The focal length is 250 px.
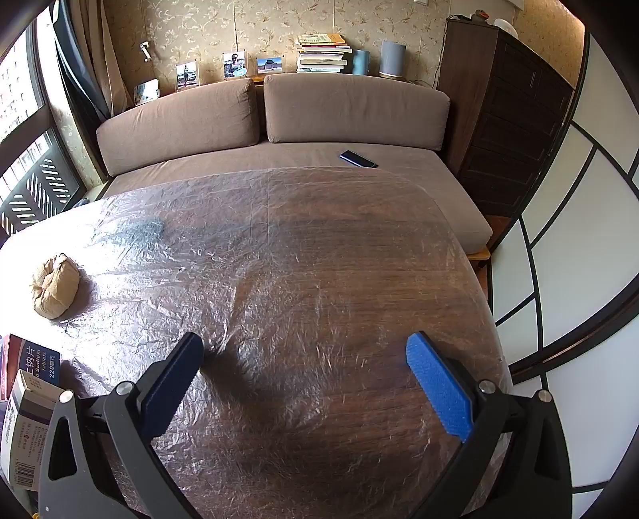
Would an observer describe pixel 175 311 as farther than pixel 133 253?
No

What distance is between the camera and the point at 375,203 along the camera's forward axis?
0.559ft

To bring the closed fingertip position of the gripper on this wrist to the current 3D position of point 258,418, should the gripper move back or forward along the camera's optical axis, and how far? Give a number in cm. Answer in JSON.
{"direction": "back", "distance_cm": 3.8}

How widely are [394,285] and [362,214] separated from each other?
5.8cm

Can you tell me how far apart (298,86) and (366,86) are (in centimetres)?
30.9

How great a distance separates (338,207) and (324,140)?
3.598ft

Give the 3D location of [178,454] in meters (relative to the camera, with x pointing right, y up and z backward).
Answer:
(-0.059, -0.085, -0.077)

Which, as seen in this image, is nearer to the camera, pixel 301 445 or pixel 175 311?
pixel 301 445

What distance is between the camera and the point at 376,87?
871 millimetres

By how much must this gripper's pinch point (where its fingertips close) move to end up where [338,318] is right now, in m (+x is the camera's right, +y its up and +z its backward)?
(0.014, 0.012, 0.009)

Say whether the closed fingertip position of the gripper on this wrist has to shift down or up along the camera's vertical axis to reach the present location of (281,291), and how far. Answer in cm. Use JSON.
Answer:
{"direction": "up", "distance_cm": 2.5}

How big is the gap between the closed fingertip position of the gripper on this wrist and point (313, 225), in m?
0.07

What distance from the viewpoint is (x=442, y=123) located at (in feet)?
3.24

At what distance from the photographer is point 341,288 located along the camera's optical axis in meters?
0.13

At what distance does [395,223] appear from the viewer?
159 mm

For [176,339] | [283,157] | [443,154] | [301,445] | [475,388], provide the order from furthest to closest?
[443,154]
[283,157]
[176,339]
[301,445]
[475,388]

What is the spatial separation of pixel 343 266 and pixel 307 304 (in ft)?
0.10

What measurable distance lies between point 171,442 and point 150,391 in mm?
44

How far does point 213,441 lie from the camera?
0.08 metres

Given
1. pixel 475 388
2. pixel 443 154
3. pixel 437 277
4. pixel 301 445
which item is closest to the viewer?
pixel 475 388

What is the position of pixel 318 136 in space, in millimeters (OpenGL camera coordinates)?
(50, 642, -1066)

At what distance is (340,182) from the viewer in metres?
0.19

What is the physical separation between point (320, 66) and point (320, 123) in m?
0.34

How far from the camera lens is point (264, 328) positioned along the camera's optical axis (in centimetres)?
11.7

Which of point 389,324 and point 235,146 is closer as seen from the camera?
point 389,324

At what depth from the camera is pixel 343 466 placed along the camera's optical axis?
0.08m

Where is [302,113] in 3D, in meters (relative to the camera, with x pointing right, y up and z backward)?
(-0.024, 0.716, -0.971)
